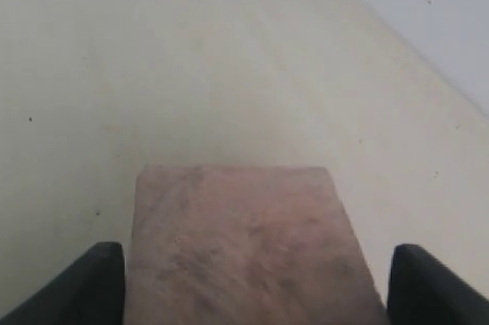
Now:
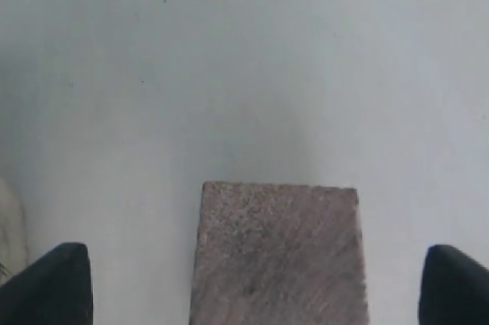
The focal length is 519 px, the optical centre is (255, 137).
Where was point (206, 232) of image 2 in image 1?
moved
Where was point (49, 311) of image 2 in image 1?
on the gripper
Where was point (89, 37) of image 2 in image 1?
out of view
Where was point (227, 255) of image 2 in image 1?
moved
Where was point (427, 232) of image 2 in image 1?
out of view
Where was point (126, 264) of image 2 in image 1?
out of view
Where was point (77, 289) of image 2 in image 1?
on the gripper
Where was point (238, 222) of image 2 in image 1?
moved
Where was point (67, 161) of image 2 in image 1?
out of view
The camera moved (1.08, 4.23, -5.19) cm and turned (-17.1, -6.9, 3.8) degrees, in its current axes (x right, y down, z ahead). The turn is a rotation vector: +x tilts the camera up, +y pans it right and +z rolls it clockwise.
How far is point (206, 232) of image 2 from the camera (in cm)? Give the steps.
In image 1: it moved, so can't triangulate
Depth by eye ≈ 15.3 cm
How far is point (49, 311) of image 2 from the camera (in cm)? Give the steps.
In image 1: it moves with the camera, so can't triangulate
Depth by eye ≈ 9.7 cm
